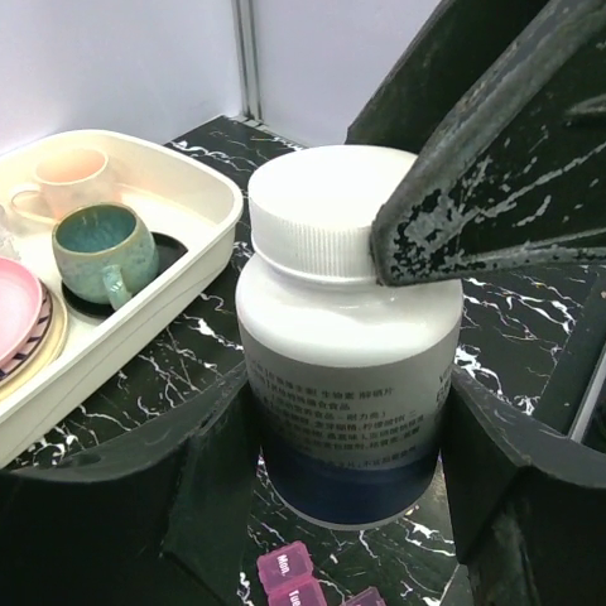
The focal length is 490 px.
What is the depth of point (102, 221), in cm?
56.2
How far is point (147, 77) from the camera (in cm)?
74.5
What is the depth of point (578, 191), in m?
0.072
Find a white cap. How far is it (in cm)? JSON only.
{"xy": [317, 198], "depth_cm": 8.9}
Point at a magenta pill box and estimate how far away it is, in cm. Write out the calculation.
Position in the image: (283, 567)
Edge pixels: (260, 578), (309, 557)
Size in the image = sqrt((309 - 260)^2 + (578 - 557)^2) = 53 px
Physical size: about 4.0 cm
Depth = focal length * physical size / size in the image = 490 * 4.0 / 53 = 37.0 cm
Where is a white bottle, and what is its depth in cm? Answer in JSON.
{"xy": [350, 356], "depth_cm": 9.1}
